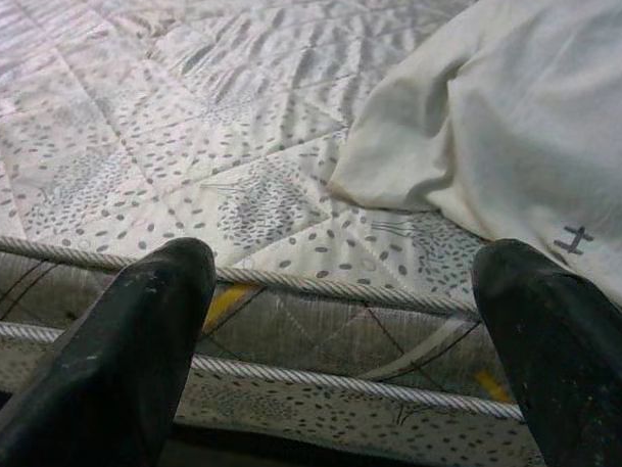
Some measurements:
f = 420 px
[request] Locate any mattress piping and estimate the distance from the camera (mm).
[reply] (294,280), 268 millimeters
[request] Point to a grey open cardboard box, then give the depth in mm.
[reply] I don't see any grey open cardboard box in this image.
